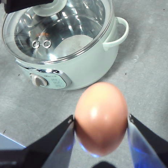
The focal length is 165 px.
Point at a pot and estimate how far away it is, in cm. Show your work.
Pixel: (80, 69)
Endpoints: (5, 45), (119, 45)
Apparent size = 119 - 5 = 114 px
Physical size ≈ 23.6 cm
Depth = focal length × physical size / apparent size = 165 × 23.6 / 114 = 34.2 cm
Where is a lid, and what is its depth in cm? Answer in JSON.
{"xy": [65, 29], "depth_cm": 46.7}
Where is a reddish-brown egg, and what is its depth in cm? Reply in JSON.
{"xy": [100, 117], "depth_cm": 10.9}
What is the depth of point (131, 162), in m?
0.331
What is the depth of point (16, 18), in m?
0.390
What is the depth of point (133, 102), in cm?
38.3
